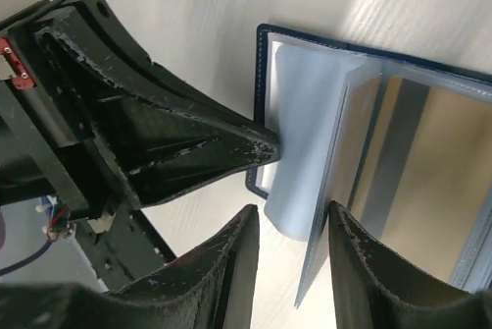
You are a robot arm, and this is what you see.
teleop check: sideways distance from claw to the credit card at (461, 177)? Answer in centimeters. 7.0 cm right to line up with the credit card at (461, 177).
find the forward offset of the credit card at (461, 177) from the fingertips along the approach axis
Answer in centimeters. About 1.8 cm along the axis.
